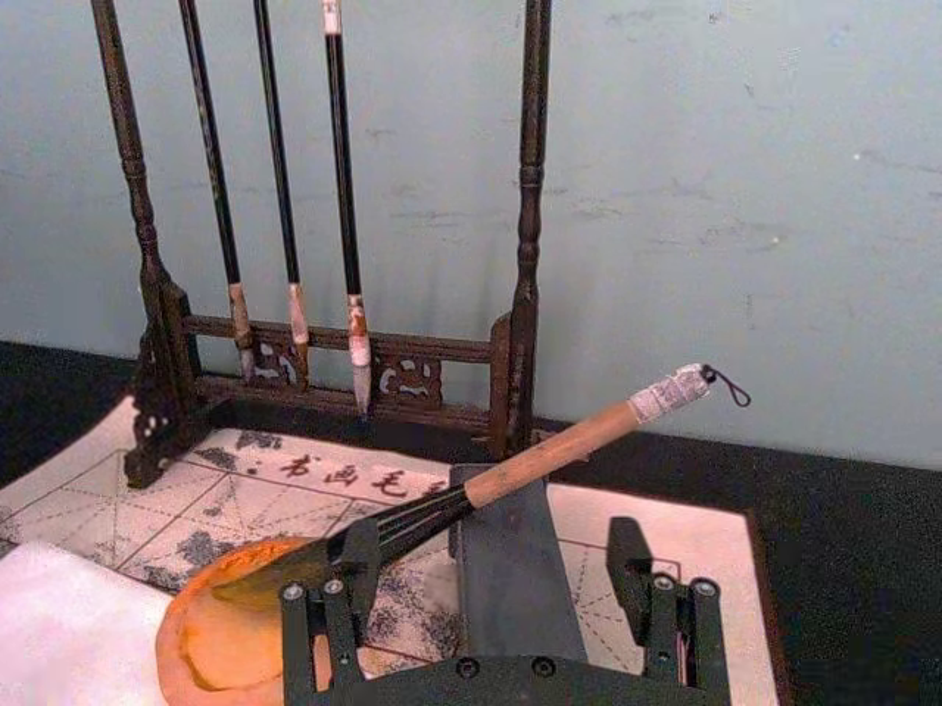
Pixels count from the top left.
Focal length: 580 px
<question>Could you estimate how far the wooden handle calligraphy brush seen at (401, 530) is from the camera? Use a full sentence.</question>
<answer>The distance from the camera to the wooden handle calligraphy brush seen at (401, 530) is 0.250 m.</answer>
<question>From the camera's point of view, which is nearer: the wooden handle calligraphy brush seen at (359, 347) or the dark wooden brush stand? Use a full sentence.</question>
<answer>Of the wooden handle calligraphy brush seen at (359, 347) and the dark wooden brush stand, the lower depth value goes to the wooden handle calligraphy brush.</answer>
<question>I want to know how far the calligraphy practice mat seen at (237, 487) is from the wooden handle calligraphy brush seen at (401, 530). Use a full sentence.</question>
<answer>Between the calligraphy practice mat seen at (237, 487) and the wooden handle calligraphy brush seen at (401, 530), the distance is 0.193 m.</answer>
